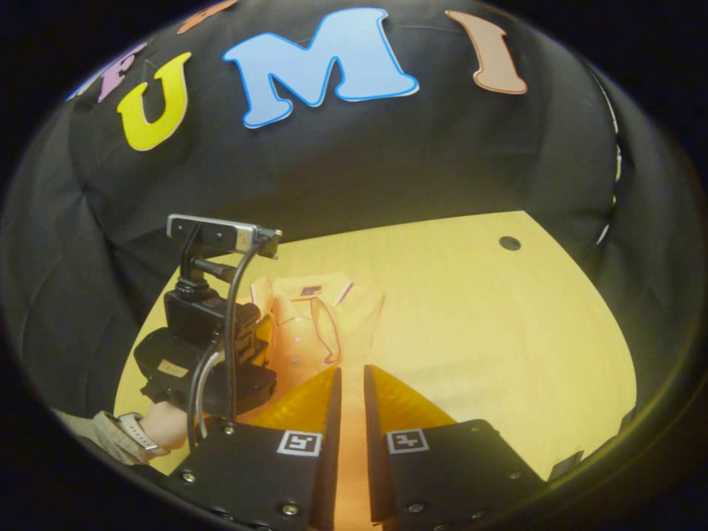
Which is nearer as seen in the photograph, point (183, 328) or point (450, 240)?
point (183, 328)

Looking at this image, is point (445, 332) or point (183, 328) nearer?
point (183, 328)

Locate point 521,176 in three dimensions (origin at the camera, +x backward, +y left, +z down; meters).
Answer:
(-0.475, -0.423, -0.269)

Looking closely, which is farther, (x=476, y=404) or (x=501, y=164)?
(x=501, y=164)

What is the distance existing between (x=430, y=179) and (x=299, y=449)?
0.568m

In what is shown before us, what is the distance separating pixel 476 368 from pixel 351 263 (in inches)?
12.84

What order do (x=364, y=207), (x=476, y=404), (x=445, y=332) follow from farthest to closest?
(x=364, y=207), (x=445, y=332), (x=476, y=404)

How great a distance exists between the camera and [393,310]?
0.377 metres

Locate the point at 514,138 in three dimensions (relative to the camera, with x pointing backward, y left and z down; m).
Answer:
(-0.397, -0.369, -0.345)

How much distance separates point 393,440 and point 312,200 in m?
0.546

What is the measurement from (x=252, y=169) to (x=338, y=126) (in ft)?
0.699

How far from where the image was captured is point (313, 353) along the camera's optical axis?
1.037 ft

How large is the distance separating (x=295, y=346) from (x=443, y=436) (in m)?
0.300

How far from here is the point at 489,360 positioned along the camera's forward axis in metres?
0.260

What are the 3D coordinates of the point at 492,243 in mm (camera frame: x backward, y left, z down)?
(-476, -306, -64)

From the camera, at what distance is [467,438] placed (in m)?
0.059

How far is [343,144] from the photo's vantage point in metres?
0.441

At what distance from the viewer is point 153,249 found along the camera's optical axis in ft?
2.097

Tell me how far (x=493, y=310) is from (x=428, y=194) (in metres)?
0.338

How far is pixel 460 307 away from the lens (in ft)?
1.163

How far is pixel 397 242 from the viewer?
536 mm

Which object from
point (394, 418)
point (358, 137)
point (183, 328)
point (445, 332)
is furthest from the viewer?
point (358, 137)

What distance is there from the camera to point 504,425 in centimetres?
17.5
